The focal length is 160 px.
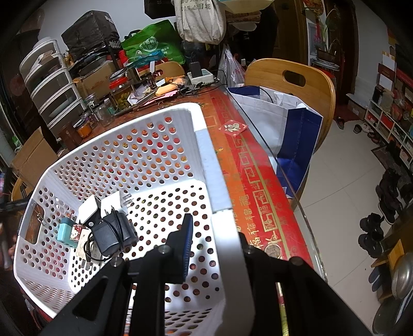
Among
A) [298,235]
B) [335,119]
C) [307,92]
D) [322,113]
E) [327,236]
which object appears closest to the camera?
[298,235]

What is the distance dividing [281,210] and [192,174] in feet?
0.46

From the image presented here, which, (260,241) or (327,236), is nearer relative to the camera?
(260,241)

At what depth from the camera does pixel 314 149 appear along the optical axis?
39.0 centimetres

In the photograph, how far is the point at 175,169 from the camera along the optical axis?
233 mm

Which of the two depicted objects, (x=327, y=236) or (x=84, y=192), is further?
(x=327, y=236)

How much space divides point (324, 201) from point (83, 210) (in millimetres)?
1300

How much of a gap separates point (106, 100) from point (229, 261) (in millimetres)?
737

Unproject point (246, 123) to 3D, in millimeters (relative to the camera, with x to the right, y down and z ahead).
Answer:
(96, -125, 344)

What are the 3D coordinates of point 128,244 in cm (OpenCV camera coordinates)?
(-10.4, 9.1, 18.5)

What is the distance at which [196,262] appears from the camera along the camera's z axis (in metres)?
0.17

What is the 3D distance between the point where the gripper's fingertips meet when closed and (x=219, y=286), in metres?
0.09

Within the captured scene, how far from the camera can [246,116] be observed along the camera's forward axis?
1.201ft

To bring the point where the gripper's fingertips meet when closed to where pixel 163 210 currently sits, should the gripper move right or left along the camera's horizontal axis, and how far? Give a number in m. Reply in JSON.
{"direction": "left", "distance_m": 0.063}

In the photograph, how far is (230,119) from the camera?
0.37 meters

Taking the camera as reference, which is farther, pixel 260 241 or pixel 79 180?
pixel 79 180

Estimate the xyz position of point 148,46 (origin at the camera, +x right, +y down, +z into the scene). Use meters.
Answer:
(-0.377, -0.884, 0.748)

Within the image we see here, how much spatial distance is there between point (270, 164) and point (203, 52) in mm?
1064

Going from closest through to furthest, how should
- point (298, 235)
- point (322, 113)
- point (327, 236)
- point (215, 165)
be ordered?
point (215, 165), point (298, 235), point (322, 113), point (327, 236)

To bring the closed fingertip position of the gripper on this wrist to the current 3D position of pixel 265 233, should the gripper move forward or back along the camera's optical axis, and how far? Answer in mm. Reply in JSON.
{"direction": "forward", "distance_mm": 53}

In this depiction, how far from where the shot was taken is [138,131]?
18.7cm

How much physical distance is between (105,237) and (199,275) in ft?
0.42

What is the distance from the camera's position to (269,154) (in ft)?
0.89

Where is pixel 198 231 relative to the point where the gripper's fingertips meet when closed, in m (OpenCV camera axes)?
(-0.009, 0.031, 0.063)

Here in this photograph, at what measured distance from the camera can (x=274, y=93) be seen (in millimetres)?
483

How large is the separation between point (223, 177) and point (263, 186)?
0.16 meters

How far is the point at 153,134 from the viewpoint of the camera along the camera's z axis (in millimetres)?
192
